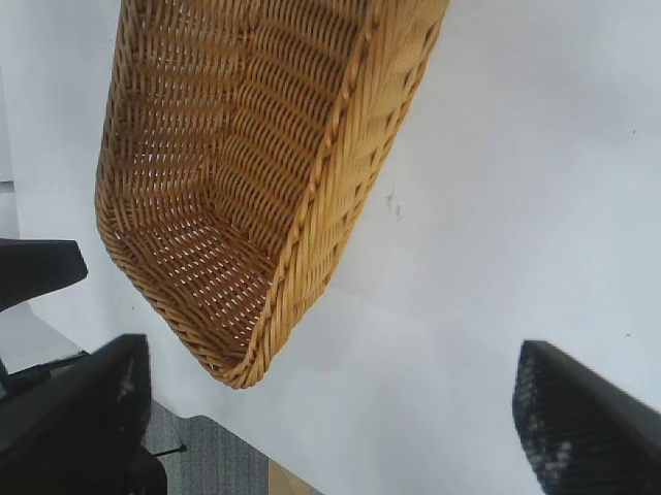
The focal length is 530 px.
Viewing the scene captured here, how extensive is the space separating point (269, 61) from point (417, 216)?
0.462 ft

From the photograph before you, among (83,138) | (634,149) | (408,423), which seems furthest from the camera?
(83,138)

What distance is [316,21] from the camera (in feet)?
1.04

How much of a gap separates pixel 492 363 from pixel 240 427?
0.22 m

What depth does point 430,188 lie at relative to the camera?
0.966ft

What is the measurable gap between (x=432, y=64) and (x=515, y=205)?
0.287 ft

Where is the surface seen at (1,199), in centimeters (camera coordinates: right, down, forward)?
(-37.4, -4.1, 60.2)

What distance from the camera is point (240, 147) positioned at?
36.7 cm

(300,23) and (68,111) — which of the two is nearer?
(300,23)

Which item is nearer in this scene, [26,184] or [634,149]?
[634,149]

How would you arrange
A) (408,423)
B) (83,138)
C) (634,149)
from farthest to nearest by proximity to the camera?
1. (83,138)
2. (408,423)
3. (634,149)

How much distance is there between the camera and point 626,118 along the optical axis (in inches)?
9.24

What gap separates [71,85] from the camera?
0.50 meters

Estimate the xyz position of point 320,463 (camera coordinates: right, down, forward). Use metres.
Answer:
(-0.009, 0.158, 0.368)

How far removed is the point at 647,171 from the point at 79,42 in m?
0.47

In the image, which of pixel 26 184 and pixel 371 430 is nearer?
pixel 371 430

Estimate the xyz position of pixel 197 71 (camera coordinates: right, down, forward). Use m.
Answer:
(-0.084, -0.102, 0.330)

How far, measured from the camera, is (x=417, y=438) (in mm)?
319

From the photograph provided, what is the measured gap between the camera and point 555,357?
108mm

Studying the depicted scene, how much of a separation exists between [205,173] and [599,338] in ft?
0.87

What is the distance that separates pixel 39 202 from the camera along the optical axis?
0.57 m

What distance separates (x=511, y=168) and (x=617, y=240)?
0.06 meters

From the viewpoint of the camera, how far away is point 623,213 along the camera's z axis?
0.24 metres
